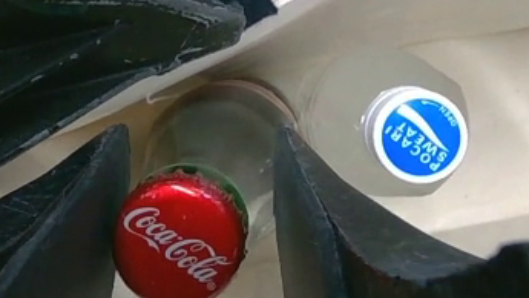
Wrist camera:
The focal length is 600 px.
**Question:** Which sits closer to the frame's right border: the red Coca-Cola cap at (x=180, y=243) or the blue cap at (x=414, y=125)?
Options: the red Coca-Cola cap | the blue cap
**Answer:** the blue cap

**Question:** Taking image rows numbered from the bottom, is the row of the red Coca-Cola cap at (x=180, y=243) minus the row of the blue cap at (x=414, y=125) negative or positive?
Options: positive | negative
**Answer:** negative

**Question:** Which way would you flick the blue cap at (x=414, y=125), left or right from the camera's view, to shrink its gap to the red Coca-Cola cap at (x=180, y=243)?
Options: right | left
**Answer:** left

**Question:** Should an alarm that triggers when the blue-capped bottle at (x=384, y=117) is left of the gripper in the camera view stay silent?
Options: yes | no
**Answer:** yes

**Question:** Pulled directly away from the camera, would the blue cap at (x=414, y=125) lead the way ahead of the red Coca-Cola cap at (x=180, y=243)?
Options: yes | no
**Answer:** yes

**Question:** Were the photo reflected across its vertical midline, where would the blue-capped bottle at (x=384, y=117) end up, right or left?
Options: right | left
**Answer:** left

